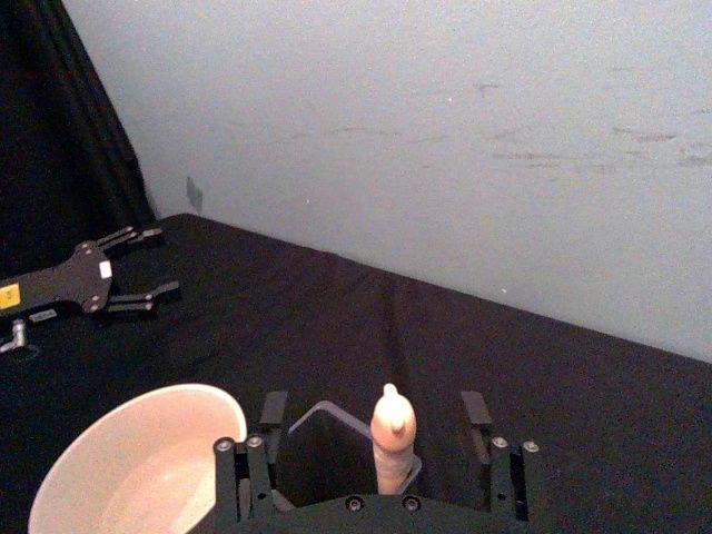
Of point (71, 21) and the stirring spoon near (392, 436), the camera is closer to the stirring spoon near (392, 436).
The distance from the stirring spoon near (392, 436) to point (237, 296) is 43.3 cm.
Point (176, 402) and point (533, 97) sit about 36.7 cm from each other.
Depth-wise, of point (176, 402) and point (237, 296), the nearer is point (176, 402).
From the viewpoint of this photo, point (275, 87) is 54.3 cm away.
